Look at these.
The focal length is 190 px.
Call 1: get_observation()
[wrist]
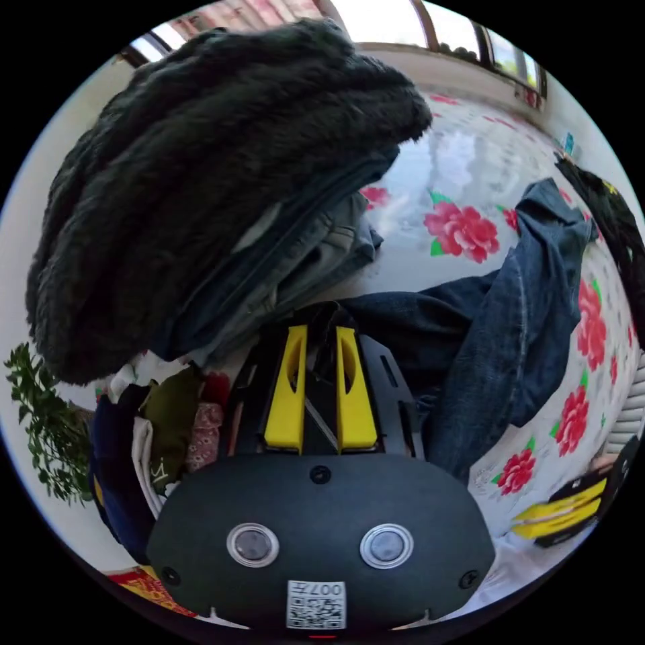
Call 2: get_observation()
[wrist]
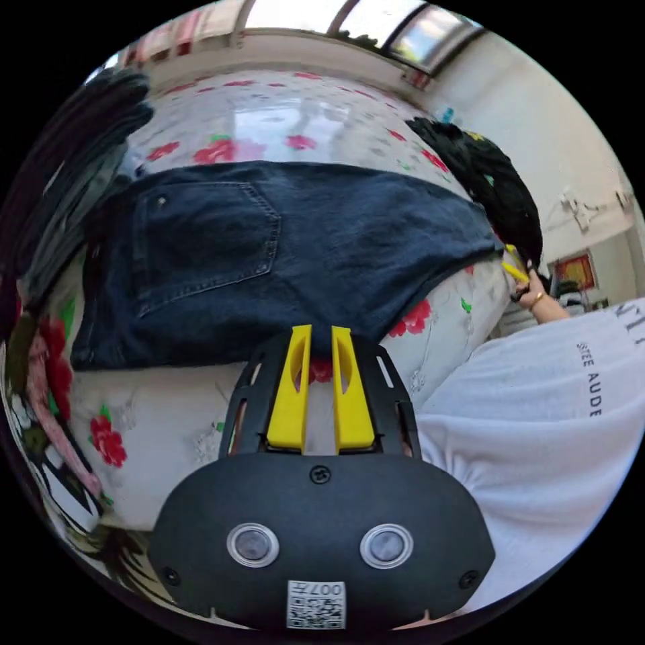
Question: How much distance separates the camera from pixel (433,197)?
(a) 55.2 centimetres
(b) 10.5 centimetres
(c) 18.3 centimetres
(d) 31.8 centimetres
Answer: (d)

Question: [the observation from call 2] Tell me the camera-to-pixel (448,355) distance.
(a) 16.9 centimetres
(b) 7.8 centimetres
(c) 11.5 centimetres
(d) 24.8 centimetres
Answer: (d)

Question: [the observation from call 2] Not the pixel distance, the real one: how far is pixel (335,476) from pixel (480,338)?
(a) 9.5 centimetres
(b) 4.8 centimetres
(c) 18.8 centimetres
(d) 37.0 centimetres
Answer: (d)

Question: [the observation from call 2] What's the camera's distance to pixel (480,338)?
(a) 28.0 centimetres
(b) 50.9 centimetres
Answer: (a)

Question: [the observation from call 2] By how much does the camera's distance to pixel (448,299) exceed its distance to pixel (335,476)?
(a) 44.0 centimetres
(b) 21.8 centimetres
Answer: (b)

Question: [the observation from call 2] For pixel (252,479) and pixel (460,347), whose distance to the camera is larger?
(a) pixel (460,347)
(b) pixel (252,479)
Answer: (a)

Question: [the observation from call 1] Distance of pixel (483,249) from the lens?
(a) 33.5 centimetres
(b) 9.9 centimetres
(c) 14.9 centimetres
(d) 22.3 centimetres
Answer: (d)

